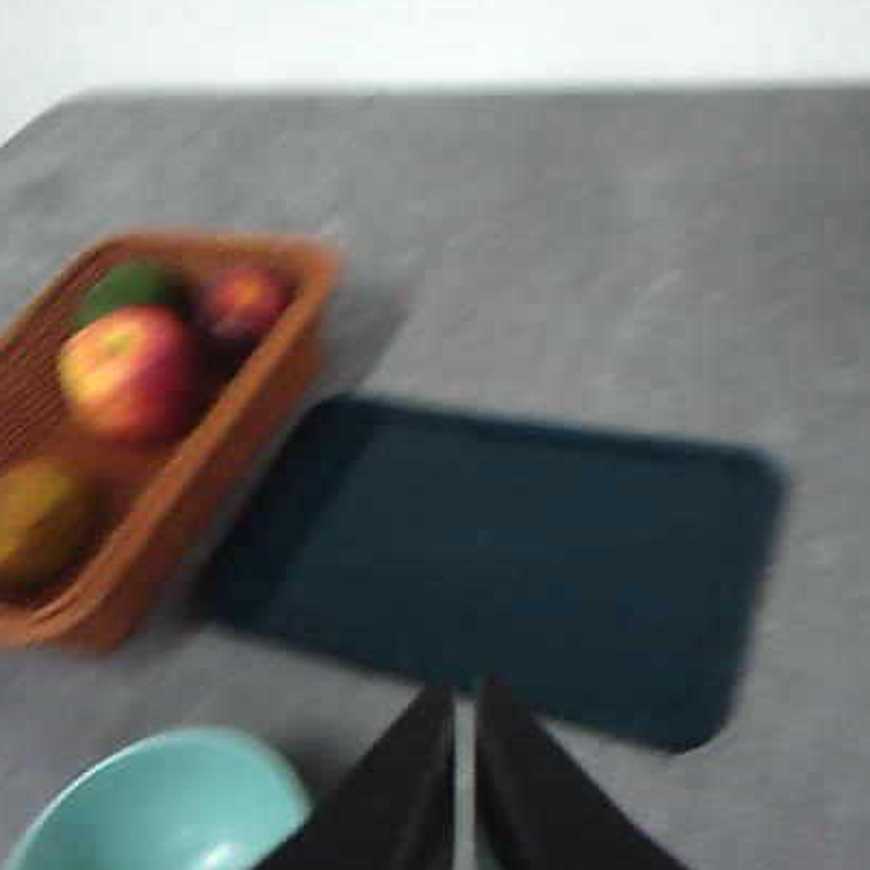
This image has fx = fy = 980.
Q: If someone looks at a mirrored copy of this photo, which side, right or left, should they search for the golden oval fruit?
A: right
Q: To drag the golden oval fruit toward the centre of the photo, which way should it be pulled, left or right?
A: right
